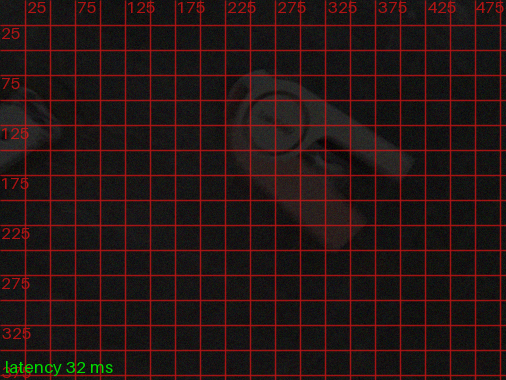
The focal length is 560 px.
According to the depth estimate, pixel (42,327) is 0.21 meters from the camera.
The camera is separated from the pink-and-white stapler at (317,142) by 0.19 meters.
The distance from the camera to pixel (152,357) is 0.22 meters.
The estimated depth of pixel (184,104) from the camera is 0.19 meters.
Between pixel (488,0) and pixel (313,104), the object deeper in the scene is pixel (488,0).
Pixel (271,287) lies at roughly 0.22 meters from the camera.
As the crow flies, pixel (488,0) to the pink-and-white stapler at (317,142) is 0.08 meters.
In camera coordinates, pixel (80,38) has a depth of 0.18 meters.
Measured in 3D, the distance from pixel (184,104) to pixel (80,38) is 0.04 meters.
